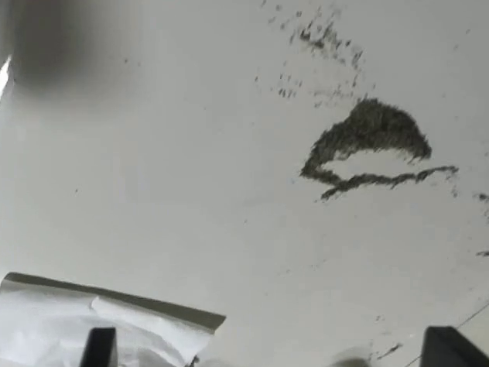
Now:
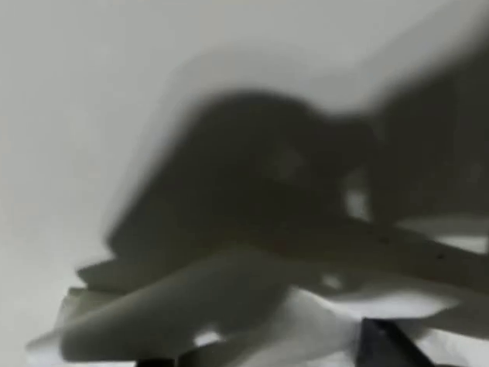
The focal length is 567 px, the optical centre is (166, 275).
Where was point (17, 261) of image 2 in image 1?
out of view
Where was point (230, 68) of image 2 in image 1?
[72, 250]
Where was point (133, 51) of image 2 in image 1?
[46, 244]
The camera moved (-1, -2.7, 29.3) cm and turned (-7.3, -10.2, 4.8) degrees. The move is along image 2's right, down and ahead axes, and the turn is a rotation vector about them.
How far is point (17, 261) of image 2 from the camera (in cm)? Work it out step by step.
In image 1: out of view, so can't triangulate
Depth ≈ 14.6 cm
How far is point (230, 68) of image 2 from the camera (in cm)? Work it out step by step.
In image 1: (72, 250)
Lens distortion: small
With the camera's turn undone = (72, 250) rotated by (7.3, 10.2, -4.8) degrees = (168, 181)
Disparity in y = 181 - 68 = 113 px
Pixels from centre = 181 - 275 = -94 px
Depth = (focal length × move down - pixels from centre × move ahead) / disparity = (567 × (-2.7) - (-94) × 29.3) / 113 = (-1530.9 - (-2754.2)) / 113 = 1223.3 / 113 = 10.8 cm
